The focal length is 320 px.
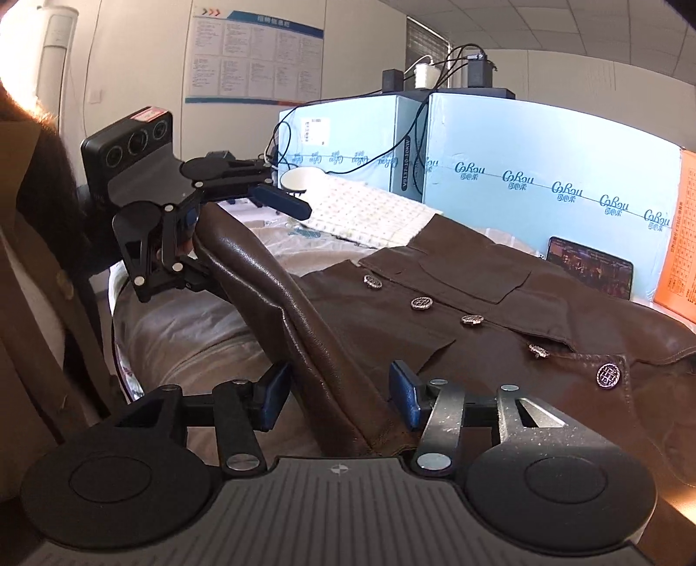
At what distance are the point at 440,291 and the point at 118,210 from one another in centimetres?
29.0

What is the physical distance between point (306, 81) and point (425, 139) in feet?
6.79

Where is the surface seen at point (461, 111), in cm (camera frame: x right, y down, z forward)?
(20.4, -29.3, 45.1)

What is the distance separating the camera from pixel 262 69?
1.83 m

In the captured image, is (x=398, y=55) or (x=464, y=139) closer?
(x=464, y=139)

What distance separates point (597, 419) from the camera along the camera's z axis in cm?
14.5

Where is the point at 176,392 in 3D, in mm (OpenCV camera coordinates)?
(-48, 30, 85)

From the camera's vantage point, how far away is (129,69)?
126.9cm

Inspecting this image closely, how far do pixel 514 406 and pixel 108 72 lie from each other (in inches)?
85.57

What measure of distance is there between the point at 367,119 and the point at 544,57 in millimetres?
3896

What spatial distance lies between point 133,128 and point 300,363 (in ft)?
0.66

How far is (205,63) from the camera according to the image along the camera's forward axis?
1559 mm

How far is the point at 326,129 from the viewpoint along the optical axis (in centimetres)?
69.4

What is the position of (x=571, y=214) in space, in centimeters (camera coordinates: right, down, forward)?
(35.9, -11.6, 39.7)

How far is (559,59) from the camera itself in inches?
93.88

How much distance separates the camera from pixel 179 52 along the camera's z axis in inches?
56.09

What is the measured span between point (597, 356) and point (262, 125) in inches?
89.31

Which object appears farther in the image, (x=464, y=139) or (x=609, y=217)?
(x=464, y=139)

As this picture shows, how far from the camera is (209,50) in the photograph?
153.6cm

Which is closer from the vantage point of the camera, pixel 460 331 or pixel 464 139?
pixel 460 331

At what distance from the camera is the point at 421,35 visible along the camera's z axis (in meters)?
2.78

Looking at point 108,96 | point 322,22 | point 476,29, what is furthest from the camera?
point 476,29

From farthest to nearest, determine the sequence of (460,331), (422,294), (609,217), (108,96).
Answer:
1. (108,96)
2. (609,217)
3. (422,294)
4. (460,331)
